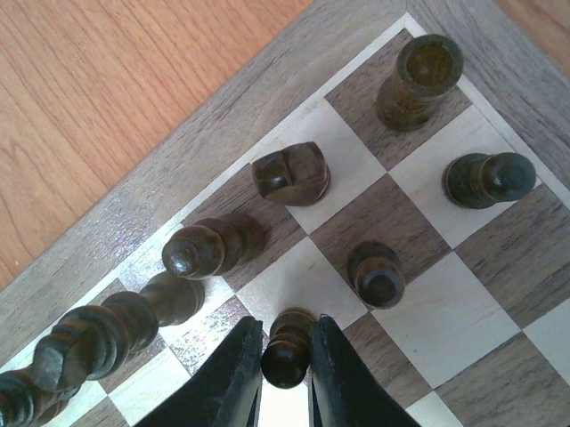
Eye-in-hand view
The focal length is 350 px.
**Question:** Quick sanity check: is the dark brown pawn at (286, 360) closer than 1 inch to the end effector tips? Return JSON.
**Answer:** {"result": true}

